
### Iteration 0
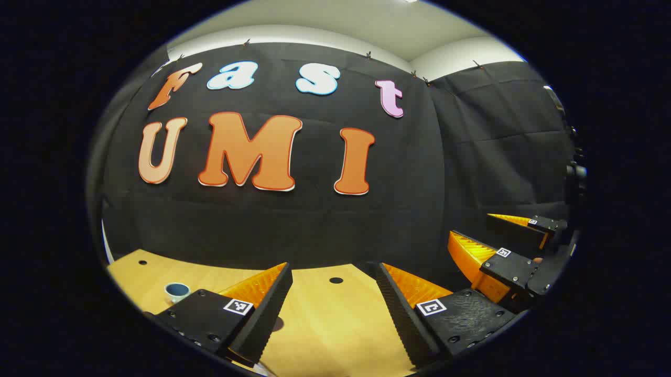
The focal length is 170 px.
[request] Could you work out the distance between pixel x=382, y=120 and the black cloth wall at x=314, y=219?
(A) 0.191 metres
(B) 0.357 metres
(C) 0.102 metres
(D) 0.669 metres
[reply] D
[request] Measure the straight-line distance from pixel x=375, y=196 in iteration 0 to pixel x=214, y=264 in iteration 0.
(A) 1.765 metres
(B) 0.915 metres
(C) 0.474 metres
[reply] B
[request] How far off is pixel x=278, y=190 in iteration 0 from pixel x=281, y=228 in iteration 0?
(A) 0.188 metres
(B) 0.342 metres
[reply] A

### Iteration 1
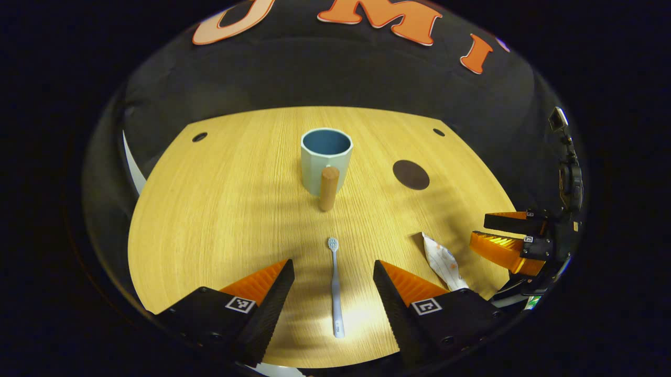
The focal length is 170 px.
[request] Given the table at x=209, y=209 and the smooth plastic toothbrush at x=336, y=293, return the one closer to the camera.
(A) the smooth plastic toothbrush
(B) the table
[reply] A
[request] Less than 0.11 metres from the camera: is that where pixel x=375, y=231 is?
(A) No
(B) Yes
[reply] A
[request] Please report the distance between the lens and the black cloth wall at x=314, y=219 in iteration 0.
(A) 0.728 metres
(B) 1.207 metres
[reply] A

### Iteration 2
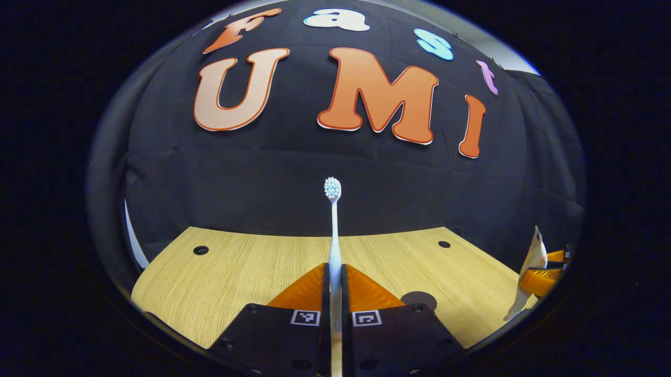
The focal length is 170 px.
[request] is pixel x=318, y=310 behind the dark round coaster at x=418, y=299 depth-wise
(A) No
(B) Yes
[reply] A
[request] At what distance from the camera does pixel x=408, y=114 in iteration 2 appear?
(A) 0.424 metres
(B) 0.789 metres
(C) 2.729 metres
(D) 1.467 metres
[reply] A

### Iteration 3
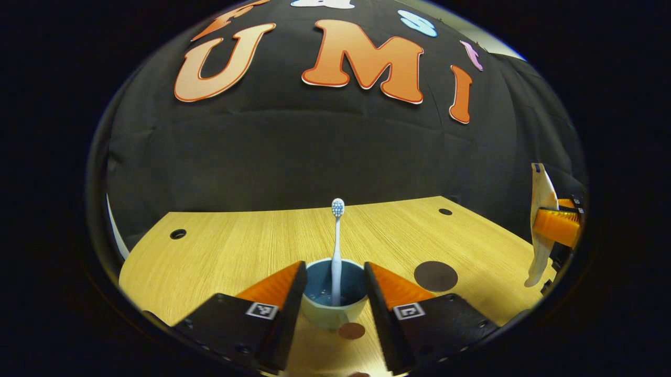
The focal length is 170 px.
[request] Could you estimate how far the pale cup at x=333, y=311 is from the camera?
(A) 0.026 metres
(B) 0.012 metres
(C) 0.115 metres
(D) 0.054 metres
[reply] C

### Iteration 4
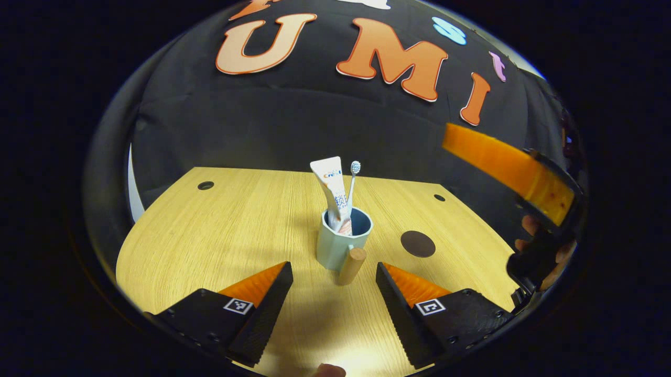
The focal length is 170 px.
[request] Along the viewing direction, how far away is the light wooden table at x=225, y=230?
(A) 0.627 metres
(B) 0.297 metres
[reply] B
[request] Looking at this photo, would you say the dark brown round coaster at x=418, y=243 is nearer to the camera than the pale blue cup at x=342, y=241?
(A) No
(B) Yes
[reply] A
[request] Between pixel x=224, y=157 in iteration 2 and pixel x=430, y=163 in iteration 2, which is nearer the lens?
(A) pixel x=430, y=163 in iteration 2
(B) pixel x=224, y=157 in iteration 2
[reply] B
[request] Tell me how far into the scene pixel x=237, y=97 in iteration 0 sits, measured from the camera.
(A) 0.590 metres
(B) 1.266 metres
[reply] A
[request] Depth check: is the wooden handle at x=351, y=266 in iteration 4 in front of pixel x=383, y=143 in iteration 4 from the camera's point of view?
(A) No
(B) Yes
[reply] B
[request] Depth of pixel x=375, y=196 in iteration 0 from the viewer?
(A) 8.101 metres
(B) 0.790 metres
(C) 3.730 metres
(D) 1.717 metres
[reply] B
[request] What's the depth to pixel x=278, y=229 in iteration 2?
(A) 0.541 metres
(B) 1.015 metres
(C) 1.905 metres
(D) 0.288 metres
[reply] A
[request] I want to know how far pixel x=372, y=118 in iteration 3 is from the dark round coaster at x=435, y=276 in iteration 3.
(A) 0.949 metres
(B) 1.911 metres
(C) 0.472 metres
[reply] C
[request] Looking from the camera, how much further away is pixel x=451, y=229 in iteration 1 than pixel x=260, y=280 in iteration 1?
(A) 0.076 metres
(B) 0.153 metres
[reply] B
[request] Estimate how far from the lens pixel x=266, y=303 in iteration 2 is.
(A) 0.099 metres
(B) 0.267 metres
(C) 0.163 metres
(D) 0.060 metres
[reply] B
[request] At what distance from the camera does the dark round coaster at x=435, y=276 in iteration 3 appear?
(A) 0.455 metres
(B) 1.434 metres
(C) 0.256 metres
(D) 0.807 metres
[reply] C
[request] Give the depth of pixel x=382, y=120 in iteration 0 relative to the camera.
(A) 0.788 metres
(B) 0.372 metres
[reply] A
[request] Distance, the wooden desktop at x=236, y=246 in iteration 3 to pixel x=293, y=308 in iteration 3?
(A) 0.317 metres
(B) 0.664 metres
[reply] A
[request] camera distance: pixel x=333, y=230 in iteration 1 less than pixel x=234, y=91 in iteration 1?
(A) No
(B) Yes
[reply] B
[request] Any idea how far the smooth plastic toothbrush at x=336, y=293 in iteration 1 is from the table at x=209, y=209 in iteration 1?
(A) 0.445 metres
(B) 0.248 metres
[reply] B
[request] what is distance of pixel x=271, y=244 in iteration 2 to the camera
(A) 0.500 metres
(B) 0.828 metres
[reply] A
